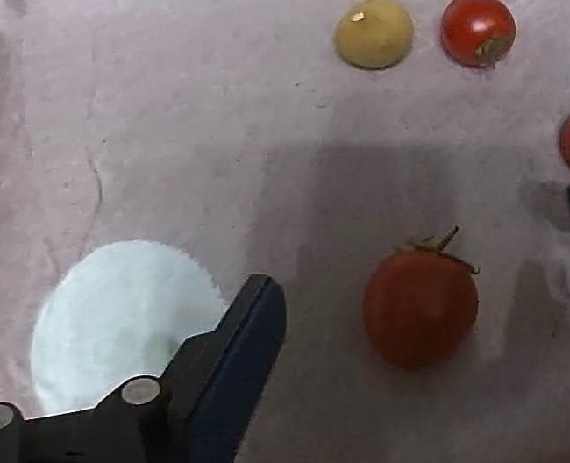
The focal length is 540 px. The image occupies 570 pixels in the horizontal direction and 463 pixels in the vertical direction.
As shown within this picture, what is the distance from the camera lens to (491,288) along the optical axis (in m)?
0.15

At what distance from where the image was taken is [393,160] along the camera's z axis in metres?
0.18

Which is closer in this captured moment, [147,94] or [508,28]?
[508,28]

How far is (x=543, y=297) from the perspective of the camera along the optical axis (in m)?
0.15

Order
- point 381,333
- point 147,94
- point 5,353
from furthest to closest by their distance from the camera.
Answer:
point 147,94 > point 5,353 > point 381,333

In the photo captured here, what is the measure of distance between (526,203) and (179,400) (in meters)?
0.13

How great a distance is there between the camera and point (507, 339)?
14.4 cm

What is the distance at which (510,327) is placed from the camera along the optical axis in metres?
0.15

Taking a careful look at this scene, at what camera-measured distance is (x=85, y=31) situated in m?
0.21

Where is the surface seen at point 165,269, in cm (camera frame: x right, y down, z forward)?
(-3.8, 1.3, 16.7)

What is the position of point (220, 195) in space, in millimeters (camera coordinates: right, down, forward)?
(-21, -11, 177)

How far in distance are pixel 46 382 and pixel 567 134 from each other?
188 millimetres

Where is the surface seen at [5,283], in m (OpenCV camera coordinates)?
(-0.095, 0.021, 0.165)

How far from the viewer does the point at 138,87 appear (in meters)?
0.20

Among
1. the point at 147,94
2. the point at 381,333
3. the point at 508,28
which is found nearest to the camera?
the point at 381,333

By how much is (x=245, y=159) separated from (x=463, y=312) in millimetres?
90

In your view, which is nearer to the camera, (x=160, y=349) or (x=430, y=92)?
(x=160, y=349)

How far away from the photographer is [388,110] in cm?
18.5

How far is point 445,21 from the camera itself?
0.18m

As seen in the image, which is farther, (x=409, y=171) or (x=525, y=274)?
(x=409, y=171)

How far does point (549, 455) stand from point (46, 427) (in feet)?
0.40

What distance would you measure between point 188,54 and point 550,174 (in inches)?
5.67

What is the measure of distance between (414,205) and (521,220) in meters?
0.04
